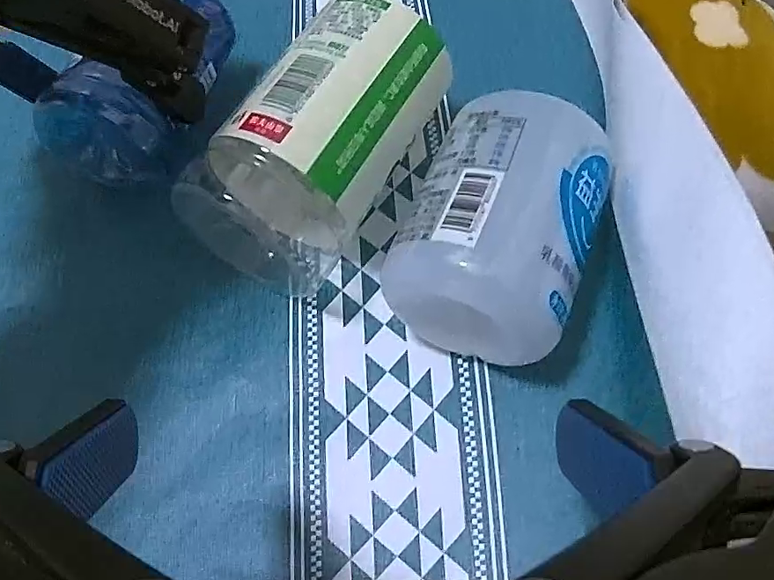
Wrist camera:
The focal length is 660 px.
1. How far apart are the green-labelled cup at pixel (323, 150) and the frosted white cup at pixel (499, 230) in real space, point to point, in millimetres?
My estimate is 64 mm.
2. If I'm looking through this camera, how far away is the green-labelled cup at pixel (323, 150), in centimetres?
It's 21.0 cm away.
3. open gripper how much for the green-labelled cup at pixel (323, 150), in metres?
Looks like 0.056 m.
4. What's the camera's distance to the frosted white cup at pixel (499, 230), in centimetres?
Somewhere near 17.9 cm.
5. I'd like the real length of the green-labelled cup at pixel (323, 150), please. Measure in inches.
4.7 in, roughly.
